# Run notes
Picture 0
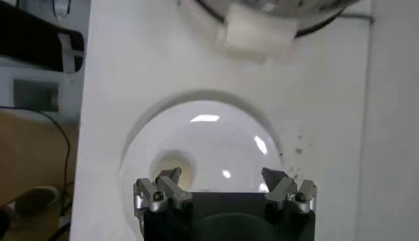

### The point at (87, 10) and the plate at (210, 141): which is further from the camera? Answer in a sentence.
It would be the point at (87, 10).

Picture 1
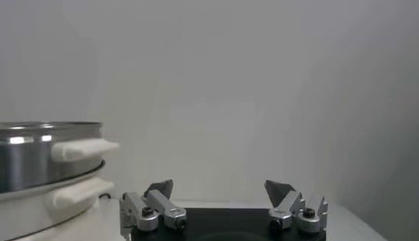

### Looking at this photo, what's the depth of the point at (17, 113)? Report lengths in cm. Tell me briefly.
Approximately 68.9 centimetres.

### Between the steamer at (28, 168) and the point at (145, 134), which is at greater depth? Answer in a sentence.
The point at (145, 134), it's more distant.

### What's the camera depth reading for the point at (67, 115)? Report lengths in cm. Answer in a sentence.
It's 67.2 centimetres away.

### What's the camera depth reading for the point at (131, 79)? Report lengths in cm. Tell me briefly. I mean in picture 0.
41.9 centimetres, roughly.

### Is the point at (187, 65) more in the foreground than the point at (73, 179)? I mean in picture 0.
yes

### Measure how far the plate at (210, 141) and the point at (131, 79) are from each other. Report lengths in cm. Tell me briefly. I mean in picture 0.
Somewhere around 19.7 centimetres.

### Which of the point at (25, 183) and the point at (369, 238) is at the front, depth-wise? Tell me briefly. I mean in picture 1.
The point at (25, 183).

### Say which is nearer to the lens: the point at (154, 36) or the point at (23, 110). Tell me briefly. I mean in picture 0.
the point at (154, 36)

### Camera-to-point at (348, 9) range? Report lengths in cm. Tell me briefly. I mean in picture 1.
58.4 centimetres from the camera.

